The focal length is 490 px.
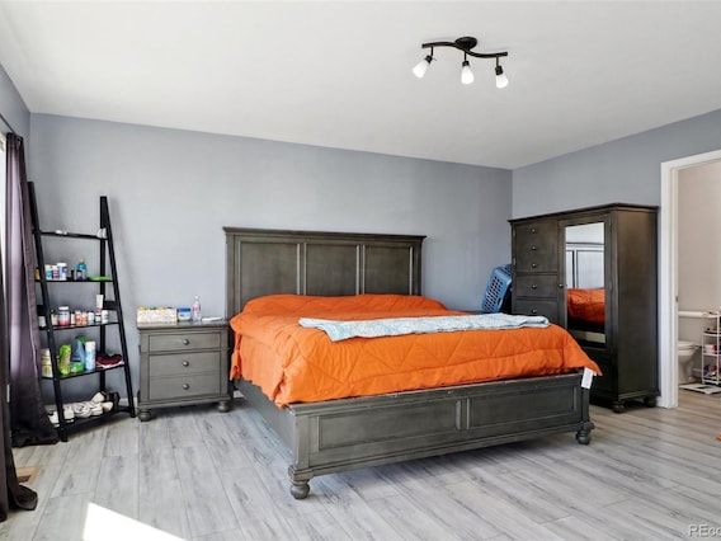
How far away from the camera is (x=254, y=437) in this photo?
10.9 feet

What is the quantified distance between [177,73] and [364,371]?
223 centimetres

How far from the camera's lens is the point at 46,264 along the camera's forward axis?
3765 mm

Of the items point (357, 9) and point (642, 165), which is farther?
point (642, 165)

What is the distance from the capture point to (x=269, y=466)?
9.19 feet

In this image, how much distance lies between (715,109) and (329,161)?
3.25 meters

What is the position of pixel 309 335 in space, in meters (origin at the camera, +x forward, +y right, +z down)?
(2.49, -0.26, 0.33)

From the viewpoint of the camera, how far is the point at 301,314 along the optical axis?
4.14 metres

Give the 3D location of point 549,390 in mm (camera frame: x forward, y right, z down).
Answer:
(2995, 1162, 740)

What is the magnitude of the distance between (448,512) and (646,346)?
2.79 meters

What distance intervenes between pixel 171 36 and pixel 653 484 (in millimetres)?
3513

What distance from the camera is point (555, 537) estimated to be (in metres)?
2.02

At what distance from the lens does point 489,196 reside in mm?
5688

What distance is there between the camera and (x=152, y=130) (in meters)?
4.21

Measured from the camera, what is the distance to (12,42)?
8.94 ft

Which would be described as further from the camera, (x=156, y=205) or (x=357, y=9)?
(x=156, y=205)

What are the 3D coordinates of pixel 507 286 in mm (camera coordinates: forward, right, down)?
(5269, 1589, 172)

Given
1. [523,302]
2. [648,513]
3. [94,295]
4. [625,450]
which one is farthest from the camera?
[523,302]

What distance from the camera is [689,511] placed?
2.26 m

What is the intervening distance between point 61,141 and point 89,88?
796mm

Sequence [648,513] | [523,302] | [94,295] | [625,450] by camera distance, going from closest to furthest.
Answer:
[648,513] < [625,450] < [94,295] < [523,302]

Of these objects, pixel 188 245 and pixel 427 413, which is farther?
pixel 188 245

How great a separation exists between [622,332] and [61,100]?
15.6 feet
